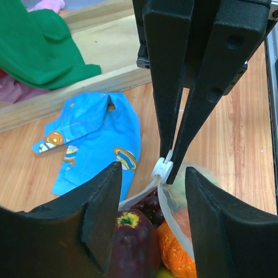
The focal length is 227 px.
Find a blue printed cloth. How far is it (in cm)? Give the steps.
Position in the image: (89, 139)
Endpoints: (41, 139), (140, 148)
Size in pixels = √((140 − 41)² + (148 − 139)²) = 99 px
Real size ≈ 18.6 cm
Depth = focal length × real size ÷ size in pixels = 227 × 18.6 ÷ 99 = 42.6 cm
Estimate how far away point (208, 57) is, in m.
0.107
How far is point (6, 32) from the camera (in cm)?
38.6
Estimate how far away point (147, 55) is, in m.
0.172
